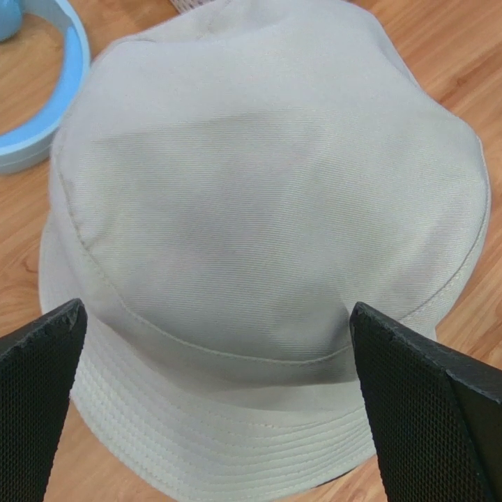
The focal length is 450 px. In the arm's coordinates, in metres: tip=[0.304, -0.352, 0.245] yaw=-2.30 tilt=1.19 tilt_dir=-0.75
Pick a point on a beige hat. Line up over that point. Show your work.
Beige hat: at (270, 180)
Where the gripper would land: (217, 313)
Error right in the image ~ 0.016 m
Error up in the image ~ 0.041 m
Image right, in the arm's axes = (cos(yaw), sin(yaw)) = (cos(-2.30), sin(-2.30)) = (-0.666, -0.746)
Image up, in the arm's axes = (-sin(yaw), cos(yaw)) = (0.746, -0.666)
Move = error right * image right + error up * image up = 0.016 * (-0.666, -0.746) + 0.041 * (0.746, -0.666) = (0.020, -0.039) m
Target = tip + move = (0.304, -0.352) + (0.020, -0.039) = (0.324, -0.391) m
Length of the move = sqrt(0.020**2 + (-0.039)**2) = 0.044 m
Lined up already (within 0.02 m)? 0.044 >= 0.02, so no
